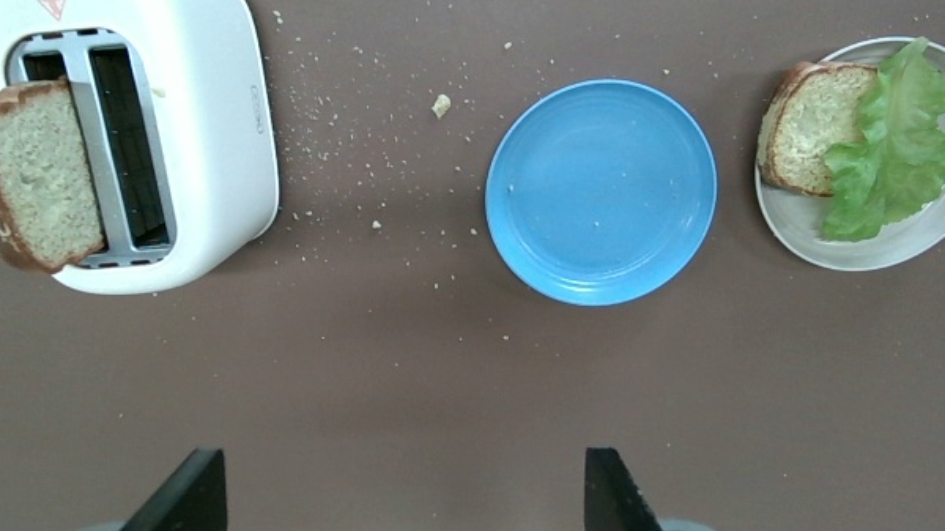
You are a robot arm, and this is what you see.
Is 'go right' good advice for getting the gripper to the toaster, judging by the camera view?
Answer: no
When adding a border on one side to centre the toaster, which side is left without a border, right or left?
Answer: right
